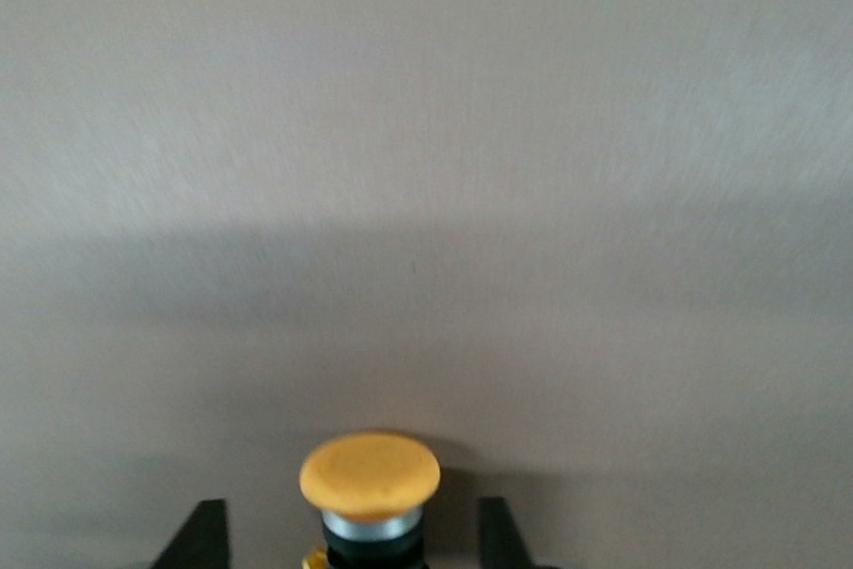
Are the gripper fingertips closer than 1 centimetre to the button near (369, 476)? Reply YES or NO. NO.
